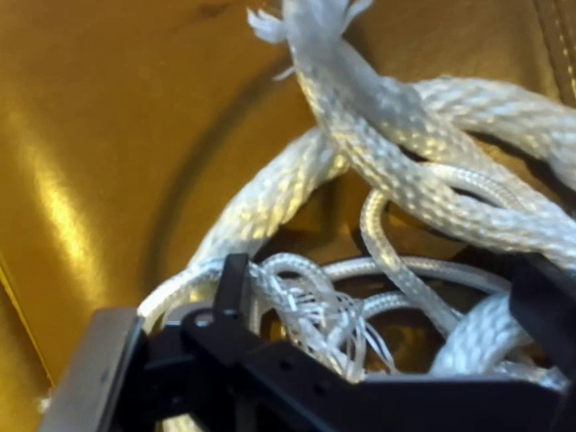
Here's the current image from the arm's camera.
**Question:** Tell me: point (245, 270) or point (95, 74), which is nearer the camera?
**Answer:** point (245, 270)

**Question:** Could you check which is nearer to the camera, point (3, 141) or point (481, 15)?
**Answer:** point (481, 15)

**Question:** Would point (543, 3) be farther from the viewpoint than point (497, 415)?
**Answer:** yes

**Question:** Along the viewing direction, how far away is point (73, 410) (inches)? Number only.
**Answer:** 3.3

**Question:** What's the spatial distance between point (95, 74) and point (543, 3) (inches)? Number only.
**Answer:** 5.9

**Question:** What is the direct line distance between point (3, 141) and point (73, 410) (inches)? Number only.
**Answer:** 5.3

